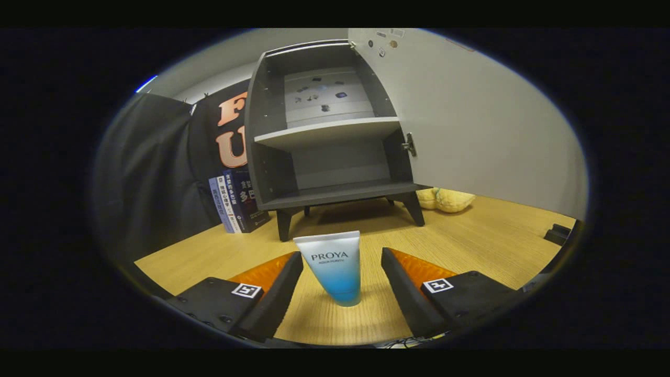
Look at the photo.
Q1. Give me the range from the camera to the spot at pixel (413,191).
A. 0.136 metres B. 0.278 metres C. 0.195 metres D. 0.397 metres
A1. D.

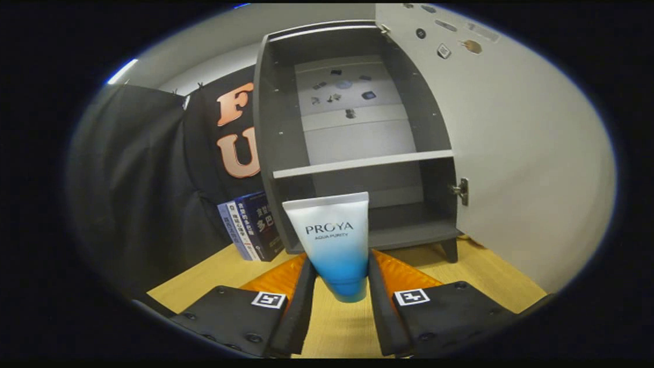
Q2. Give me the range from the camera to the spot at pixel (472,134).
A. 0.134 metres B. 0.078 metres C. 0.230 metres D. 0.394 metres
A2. C.

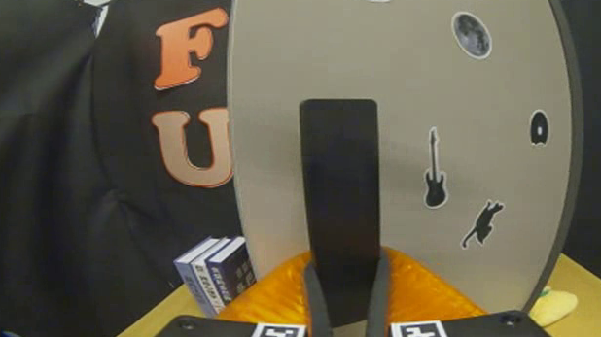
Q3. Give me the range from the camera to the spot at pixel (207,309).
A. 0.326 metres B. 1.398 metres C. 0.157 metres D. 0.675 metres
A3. D.

